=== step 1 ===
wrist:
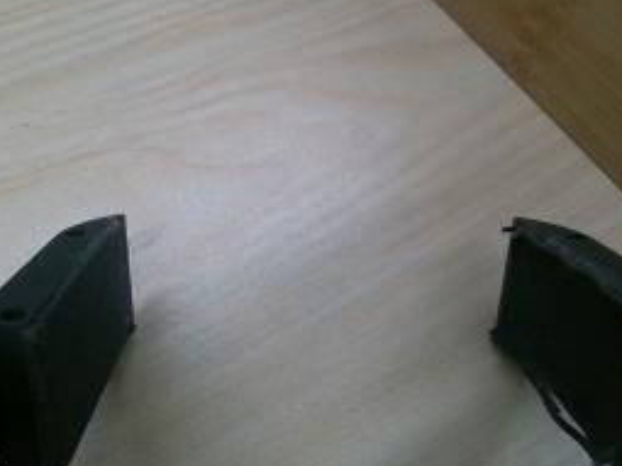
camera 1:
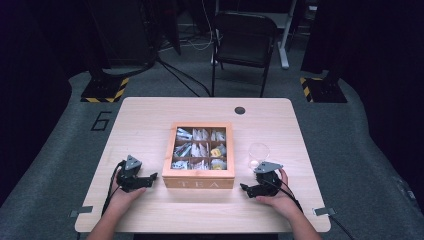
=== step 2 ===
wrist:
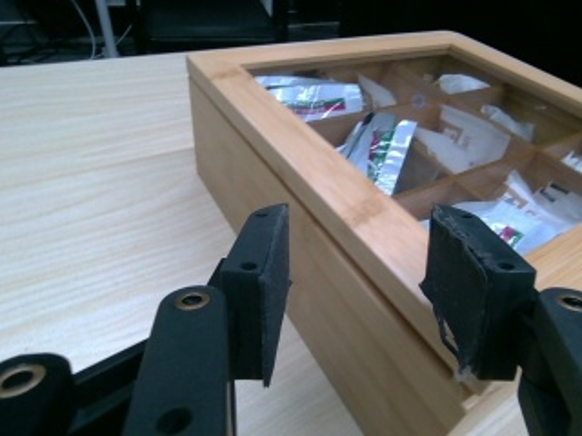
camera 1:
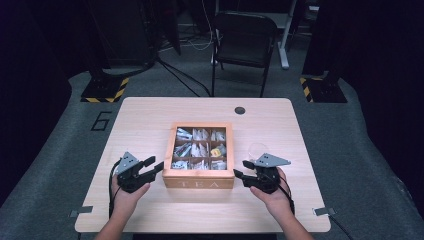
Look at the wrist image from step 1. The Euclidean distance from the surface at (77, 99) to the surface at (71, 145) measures 0.015 metres.
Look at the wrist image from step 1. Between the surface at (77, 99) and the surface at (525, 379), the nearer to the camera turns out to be the surface at (525, 379).
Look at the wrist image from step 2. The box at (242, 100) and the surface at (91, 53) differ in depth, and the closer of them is the box at (242, 100).
